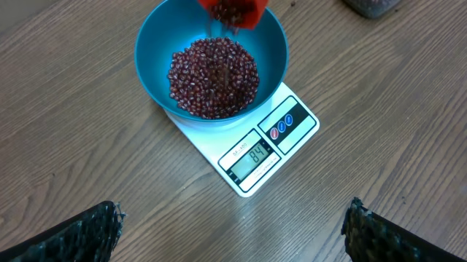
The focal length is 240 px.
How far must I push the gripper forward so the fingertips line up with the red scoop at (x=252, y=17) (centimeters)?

Still 13.3cm.

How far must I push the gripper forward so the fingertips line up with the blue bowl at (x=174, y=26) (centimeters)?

Still 25.4cm.

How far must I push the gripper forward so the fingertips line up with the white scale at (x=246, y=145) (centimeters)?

Still 20.2cm.

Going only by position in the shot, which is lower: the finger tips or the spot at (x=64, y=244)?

The spot at (x=64, y=244) is lower in the shot.

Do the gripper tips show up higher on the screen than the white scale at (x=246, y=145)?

No.

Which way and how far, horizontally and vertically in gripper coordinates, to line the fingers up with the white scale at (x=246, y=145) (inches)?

Move 0.6in to the right and 3.2in down.

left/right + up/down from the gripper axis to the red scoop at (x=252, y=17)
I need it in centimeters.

It's 1.4cm to the right and 7.1cm up.

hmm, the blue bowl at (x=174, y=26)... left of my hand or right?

Left, no doubt.

